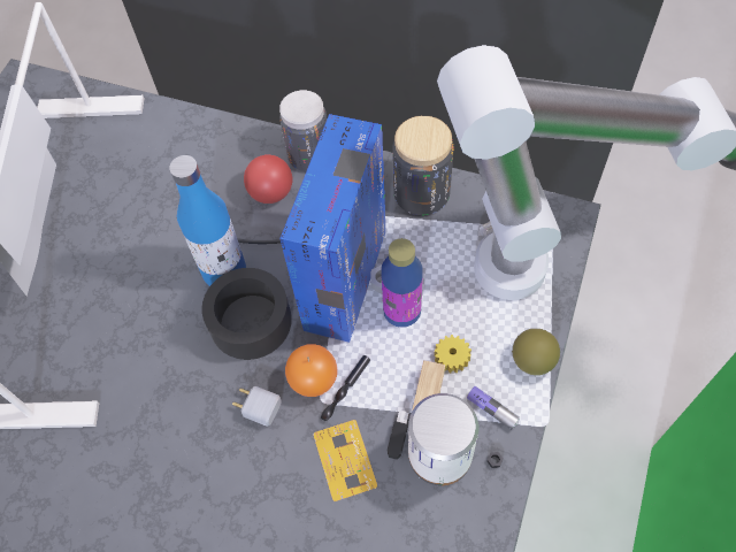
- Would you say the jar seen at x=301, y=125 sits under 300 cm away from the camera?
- yep
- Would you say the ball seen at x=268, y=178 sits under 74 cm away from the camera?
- nope
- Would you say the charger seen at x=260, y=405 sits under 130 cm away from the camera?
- yep
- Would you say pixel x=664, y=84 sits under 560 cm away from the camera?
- yep
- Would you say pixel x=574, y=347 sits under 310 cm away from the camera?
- yep
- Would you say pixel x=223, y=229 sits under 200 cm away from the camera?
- yep
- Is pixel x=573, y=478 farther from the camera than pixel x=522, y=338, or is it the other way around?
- pixel x=573, y=478
